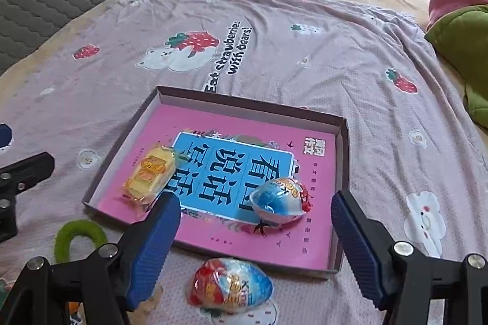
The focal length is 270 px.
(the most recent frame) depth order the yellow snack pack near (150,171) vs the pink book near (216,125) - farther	pink book
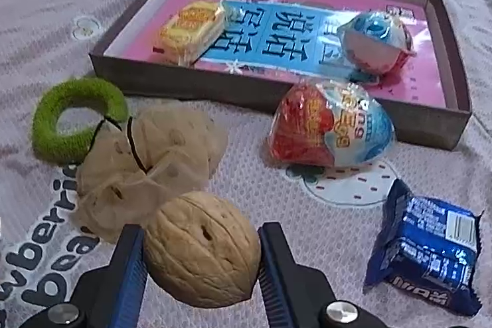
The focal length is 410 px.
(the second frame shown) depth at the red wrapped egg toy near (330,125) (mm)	226
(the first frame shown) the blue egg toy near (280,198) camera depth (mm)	261
